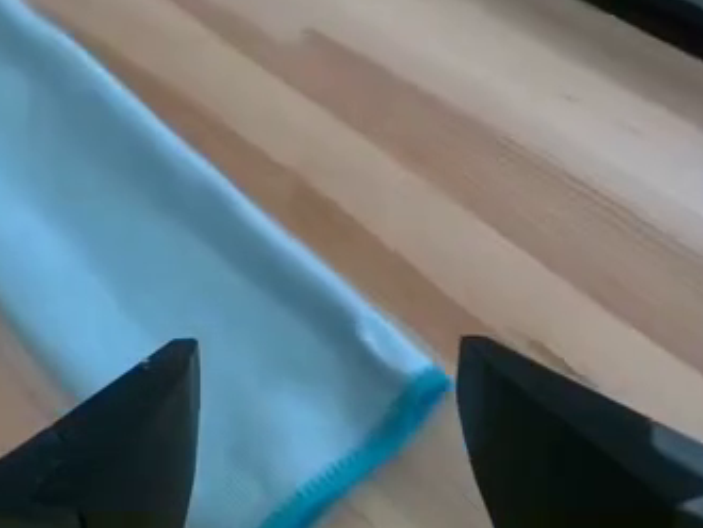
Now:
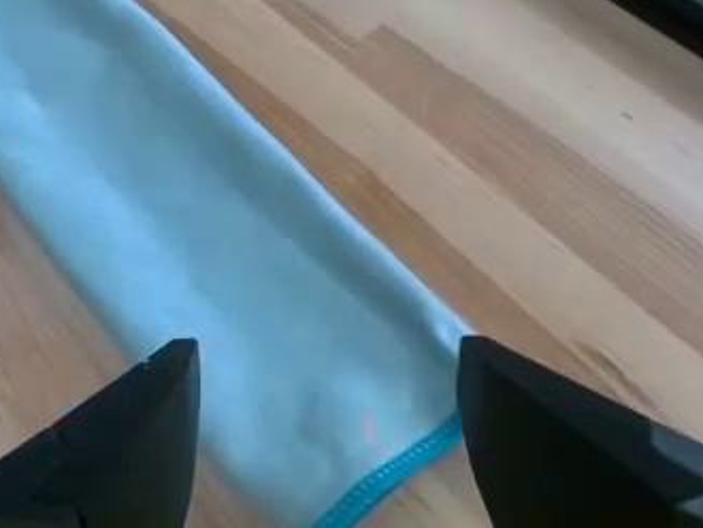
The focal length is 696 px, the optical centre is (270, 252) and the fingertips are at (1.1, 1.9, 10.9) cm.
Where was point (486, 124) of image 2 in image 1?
[421, 119]
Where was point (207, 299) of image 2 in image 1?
[137, 325]
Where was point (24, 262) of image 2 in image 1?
out of view
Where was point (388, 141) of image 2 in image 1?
[320, 146]
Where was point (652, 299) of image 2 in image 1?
[601, 285]
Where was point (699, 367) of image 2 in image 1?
[654, 354]
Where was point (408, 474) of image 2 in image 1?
[343, 489]
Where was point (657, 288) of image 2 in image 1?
[605, 274]
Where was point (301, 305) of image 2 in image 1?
[232, 325]
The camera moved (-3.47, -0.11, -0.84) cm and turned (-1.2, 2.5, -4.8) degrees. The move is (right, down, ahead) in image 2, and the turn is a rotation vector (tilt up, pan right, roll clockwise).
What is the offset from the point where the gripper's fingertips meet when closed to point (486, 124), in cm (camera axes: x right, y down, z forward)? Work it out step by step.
In image 1: (421, 119)
Lens distortion: small
With the camera's turn undone = (421, 119) rotated by (1.2, -2.5, 4.8) degrees = (401, 117)
Disparity in x = 401 - 486 = -85 px
Pixels from centre = 401 - 270 = 131 px
Depth = (focal length · move right - pixels from centre · move ahead) / disparity = (696 · (-3.47) - 131 · (-0.84)) / (-85) = (-2415.12 - (-110.04)) / (-85) = -2305.08 / (-85) = 27.1 cm
Right of the camera = (x - centre x) · depth / focal length = (486 - 270) · 27.1 / 696 = 8.4 cm
Down from the camera = (y - centre y) · depth / focal length = (124 - 252) · 27.1 / 696 = -5.0 cm
From the fingertips = (right, down, depth) - fingertips = (8.4, -5.0, 27.1) - (1.1, 1.9, 10.9) = (7.3, -6.9, 16.2) cm
If I closed now, would that point be between the fingertips? no
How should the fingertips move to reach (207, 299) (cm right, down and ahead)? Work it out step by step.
In image 1: (137, 325)
Lens distortion: small
With the camera's turn undone = (137, 325) rotated by (1.2, -2.5, 4.8) degrees = (100, 298)
Disparity in x = 100 - 207 = -107 px
Pixels from centre = 100 - 270 = -170 px
Depth = (focal length · move right - pixels from centre · move ahead) / disparity = (696 · (-3.47) - (-170) · (-0.84)) / (-107) = (-2415.12 - 142.8) / (-107) = -2557.92 / (-107) = 23.9 cm
Right of the camera = (x - centre x) · depth / focal length = (207 - 270) · 23.9 / 696 = -2.2 cm
Down from the camera = (y - centre y) · depth / focal length = (299 - 252) · 23.9 / 696 = 1.6 cm
From the fingertips = (right, down, depth) - fingertips = (-2.2, 1.6, 23.9) - (1.1, 1.9, 10.9) = (-3.3, -0.3, 13.0) cm
If I closed now, would that point be between the fingertips? no
